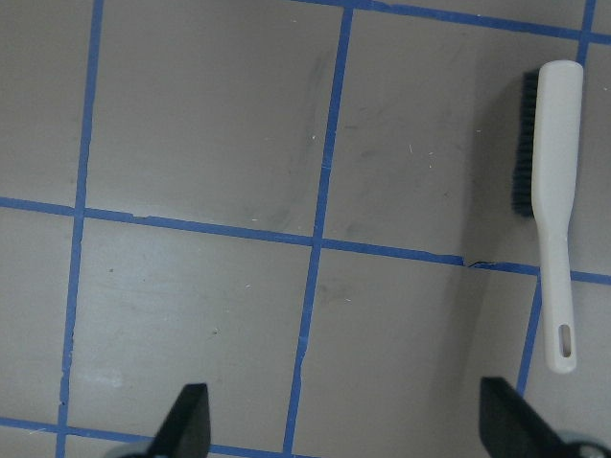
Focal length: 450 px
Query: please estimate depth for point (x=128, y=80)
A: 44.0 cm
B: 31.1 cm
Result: A
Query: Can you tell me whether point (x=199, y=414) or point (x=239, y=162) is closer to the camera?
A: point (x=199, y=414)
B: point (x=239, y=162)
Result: A
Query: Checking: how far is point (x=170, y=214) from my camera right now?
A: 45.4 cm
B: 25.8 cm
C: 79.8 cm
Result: A
